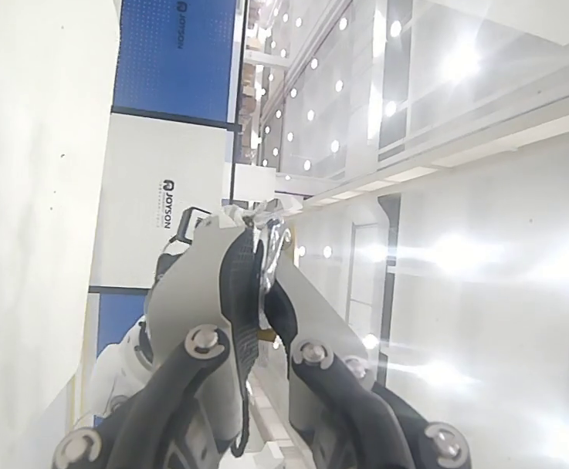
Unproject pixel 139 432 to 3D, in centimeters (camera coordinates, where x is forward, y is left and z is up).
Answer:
(6.9, 2.9, -4.0)

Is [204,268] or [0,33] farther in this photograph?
[0,33]

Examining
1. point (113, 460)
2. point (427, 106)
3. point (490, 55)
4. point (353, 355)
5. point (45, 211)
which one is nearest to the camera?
point (113, 460)

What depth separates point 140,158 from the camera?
9.374 ft

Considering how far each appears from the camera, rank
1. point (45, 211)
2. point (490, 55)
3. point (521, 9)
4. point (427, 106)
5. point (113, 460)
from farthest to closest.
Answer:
1. point (427, 106)
2. point (490, 55)
3. point (521, 9)
4. point (45, 211)
5. point (113, 460)

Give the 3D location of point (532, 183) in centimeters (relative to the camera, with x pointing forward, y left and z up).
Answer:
(410.9, -271.7, 55.5)

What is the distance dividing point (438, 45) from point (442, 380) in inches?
157.20

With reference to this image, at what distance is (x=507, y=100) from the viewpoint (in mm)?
4050

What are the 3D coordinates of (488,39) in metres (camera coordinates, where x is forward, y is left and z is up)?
(4.070, -2.177, 2.082)

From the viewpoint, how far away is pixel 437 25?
4.454 metres

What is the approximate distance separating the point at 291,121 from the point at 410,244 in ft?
10.054

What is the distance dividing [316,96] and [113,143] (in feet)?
13.193

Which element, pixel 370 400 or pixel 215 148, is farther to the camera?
pixel 215 148

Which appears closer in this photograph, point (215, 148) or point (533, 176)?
point (215, 148)

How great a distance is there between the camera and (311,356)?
86mm

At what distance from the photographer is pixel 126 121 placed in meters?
2.839

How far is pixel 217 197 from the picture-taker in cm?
297.6

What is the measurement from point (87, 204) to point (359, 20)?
565.6 centimetres

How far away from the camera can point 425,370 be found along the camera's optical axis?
4.573 meters

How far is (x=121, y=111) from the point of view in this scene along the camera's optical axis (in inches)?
111.41

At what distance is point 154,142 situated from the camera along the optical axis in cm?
287.7

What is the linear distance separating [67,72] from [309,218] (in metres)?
6.300

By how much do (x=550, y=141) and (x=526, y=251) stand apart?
1.223 m
